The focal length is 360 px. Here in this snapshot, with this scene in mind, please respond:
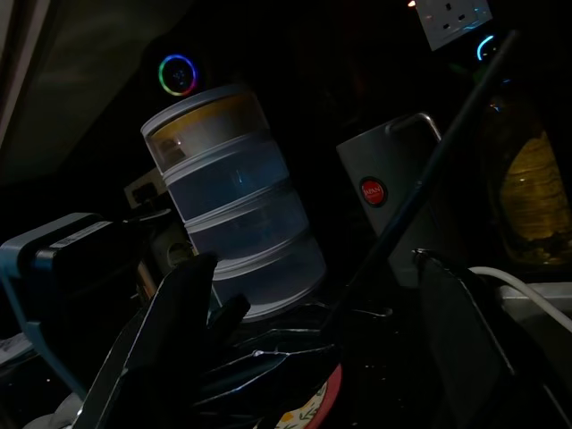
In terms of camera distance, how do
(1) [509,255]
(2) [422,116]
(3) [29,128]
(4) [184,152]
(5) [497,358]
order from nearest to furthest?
(5) [497,358] < (2) [422,116] < (1) [509,255] < (4) [184,152] < (3) [29,128]

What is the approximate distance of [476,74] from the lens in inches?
18.63

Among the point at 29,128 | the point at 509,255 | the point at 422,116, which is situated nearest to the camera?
the point at 422,116

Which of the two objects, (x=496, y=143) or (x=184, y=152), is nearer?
(x=496, y=143)

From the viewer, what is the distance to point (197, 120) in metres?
0.603

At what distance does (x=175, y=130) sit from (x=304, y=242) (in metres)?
0.305

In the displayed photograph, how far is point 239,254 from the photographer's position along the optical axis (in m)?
0.647

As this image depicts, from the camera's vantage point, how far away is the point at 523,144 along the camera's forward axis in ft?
1.425

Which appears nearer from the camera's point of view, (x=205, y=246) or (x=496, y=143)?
(x=496, y=143)

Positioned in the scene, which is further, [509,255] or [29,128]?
[29,128]

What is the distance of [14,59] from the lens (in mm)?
648

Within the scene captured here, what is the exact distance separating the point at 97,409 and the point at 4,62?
822 mm

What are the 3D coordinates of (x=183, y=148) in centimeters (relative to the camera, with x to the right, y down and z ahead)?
(-17.8, -10.0, 61.5)

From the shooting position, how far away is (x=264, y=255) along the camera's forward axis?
0.649 m

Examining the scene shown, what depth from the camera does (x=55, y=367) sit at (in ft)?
0.555

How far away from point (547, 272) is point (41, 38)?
0.823 meters

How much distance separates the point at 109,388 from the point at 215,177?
1.901ft

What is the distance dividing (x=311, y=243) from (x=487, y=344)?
631mm

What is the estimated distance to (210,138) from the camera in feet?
2.006

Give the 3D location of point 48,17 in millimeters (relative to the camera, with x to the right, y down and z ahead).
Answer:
(-369, -292, 554)

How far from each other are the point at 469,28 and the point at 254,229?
0.437 meters

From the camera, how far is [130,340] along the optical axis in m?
0.070

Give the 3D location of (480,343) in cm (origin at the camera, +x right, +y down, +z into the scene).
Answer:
(3.9, 2.8, 7.3)
